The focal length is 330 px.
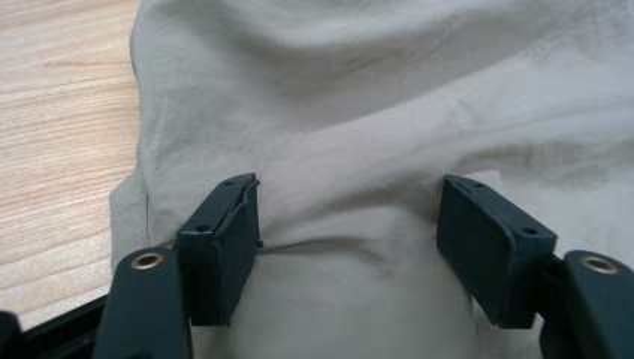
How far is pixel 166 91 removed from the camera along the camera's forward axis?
121 millimetres

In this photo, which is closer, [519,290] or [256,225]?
[519,290]

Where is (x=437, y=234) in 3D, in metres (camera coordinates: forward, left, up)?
(0.096, -0.035, -0.016)

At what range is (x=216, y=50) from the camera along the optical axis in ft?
0.430

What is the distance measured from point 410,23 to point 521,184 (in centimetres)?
7.4

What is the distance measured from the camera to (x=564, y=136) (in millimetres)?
106

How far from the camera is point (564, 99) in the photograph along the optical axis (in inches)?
4.79

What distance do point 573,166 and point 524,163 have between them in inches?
0.61

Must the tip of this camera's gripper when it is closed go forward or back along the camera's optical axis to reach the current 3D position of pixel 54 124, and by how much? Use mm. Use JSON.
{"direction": "forward", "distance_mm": 21}

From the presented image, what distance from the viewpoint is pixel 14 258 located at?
0.106 m

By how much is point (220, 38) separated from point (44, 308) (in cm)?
11.1

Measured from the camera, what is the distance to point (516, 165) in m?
0.103

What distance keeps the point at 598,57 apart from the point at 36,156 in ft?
0.770

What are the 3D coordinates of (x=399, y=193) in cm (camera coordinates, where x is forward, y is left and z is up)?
(9.9, -2.5, -0.4)

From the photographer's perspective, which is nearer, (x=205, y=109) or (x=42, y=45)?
(x=205, y=109)

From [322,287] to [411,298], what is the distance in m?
0.024

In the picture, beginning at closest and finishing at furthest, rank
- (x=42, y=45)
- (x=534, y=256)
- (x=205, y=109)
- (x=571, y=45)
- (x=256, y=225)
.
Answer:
(x=534, y=256)
(x=256, y=225)
(x=205, y=109)
(x=571, y=45)
(x=42, y=45)

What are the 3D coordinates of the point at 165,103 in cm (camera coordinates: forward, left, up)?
(11.8, 5.6, 2.8)

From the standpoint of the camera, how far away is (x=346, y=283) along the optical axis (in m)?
0.088

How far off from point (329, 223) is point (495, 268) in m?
0.044

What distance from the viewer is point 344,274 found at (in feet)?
0.294

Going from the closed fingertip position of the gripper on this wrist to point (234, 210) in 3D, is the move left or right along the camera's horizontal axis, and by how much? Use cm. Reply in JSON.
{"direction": "left", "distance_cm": 3.0}

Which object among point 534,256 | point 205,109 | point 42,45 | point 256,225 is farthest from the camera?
point 42,45

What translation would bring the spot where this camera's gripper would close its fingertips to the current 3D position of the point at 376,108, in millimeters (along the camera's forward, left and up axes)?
(10, -13, 35)

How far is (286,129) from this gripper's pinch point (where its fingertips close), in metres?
0.033

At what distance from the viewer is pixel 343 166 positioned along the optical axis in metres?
0.103
